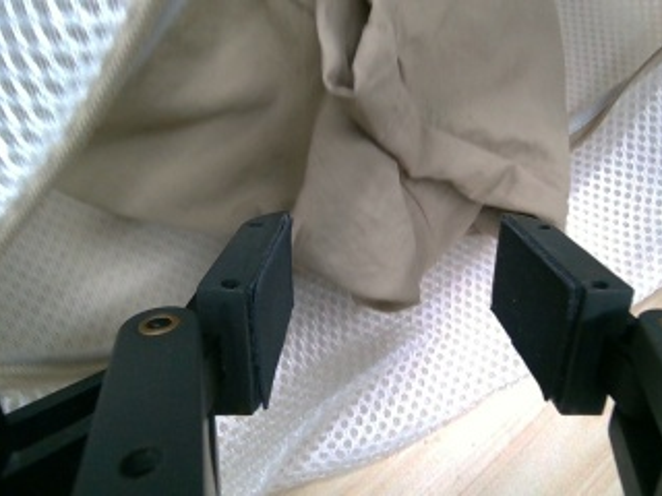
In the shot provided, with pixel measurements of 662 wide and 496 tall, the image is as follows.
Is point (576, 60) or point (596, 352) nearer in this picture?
point (596, 352)

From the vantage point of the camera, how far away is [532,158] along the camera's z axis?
103mm

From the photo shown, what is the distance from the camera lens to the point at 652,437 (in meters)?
0.062

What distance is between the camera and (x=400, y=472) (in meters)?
0.152

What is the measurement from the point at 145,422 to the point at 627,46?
0.832 ft

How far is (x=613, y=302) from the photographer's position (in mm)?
69

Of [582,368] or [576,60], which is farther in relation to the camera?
[576,60]

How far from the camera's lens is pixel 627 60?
0.203m

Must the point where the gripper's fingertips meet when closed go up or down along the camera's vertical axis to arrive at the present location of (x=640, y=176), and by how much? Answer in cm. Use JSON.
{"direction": "up", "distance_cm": 3.0}

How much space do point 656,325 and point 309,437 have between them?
0.358 feet

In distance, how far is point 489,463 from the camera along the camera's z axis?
15.6 centimetres

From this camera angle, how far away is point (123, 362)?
6.4 cm

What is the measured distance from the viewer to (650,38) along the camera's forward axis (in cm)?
20.4

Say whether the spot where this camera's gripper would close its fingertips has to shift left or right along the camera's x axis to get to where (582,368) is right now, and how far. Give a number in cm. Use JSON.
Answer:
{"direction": "right", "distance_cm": 2.4}

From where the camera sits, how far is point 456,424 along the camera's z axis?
0.520 ft

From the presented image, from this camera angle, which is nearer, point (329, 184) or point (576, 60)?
point (329, 184)

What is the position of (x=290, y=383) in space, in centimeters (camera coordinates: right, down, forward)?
(-1.3, 4.5, 14.9)

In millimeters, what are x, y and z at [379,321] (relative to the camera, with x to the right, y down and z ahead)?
(17, 26, 158)

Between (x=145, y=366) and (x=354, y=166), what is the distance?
53mm

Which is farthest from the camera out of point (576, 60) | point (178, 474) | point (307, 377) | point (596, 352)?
point (576, 60)

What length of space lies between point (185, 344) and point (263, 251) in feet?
0.079

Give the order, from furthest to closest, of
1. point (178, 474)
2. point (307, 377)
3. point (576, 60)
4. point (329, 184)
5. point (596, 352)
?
point (576, 60) → point (307, 377) → point (329, 184) → point (596, 352) → point (178, 474)

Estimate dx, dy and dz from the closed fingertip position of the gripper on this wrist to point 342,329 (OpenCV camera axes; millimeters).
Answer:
(-15, 26, 45)

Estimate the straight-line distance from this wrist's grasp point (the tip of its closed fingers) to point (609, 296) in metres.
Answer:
0.050

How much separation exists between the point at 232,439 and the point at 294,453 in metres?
0.020

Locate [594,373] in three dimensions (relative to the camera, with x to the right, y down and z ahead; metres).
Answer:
(0.045, 0.021, 0.073)

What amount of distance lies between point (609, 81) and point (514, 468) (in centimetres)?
17.6
